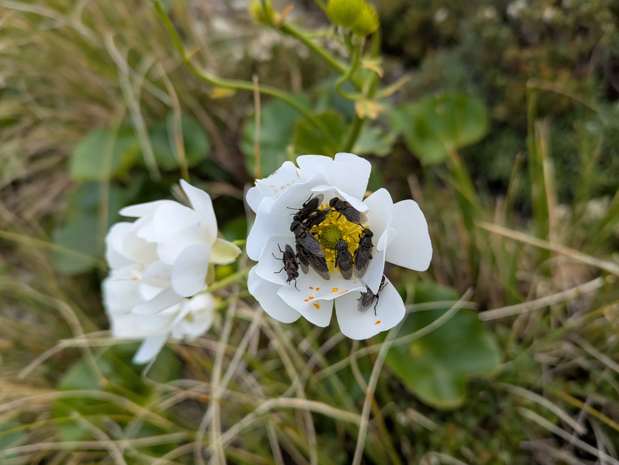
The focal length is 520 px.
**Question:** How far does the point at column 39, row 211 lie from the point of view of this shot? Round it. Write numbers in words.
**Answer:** Thirty-two centimetres.

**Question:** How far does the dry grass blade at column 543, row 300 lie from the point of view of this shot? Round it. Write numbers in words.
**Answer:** Twenty-two centimetres.

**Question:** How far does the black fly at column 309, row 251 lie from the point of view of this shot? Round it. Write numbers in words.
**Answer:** Fourteen centimetres.

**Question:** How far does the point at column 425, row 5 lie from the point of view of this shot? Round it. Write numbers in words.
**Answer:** Thirty-two centimetres.

